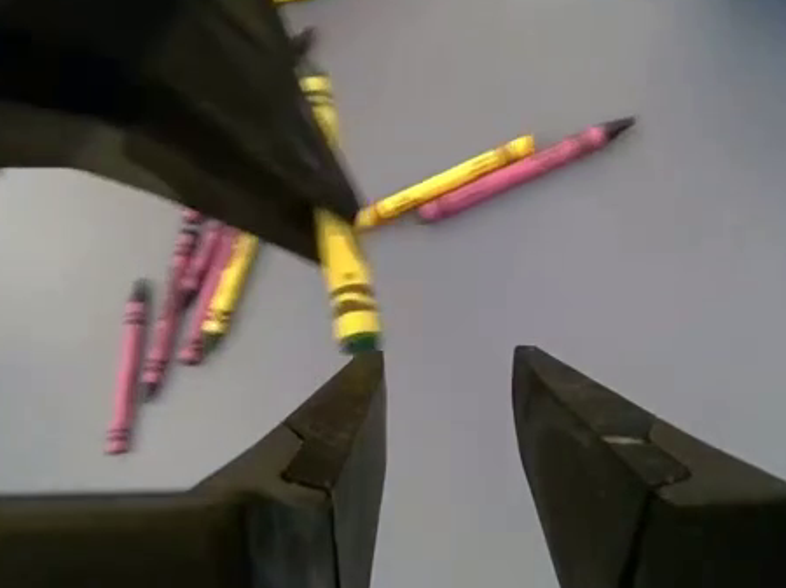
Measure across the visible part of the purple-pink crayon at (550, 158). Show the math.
Physical span ≈ 9.1 cm
Endpoints: (420, 217), (633, 121)
Apparent span = sqrt((633 - 420)^2 + (217 - 121)^2) = 234 px
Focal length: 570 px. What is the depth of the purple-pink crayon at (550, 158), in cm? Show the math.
Depth = focal length * physical span / apparent span = 570 * 9.1 / 234 = 22.2 cm
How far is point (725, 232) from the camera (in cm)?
20.2
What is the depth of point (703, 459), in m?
0.066
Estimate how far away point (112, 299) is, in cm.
31.2
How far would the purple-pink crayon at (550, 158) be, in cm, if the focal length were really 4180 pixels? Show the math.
Depth = focal length * physical span / apparent span = 4180 * 9.1 / 234 = 162.6 cm
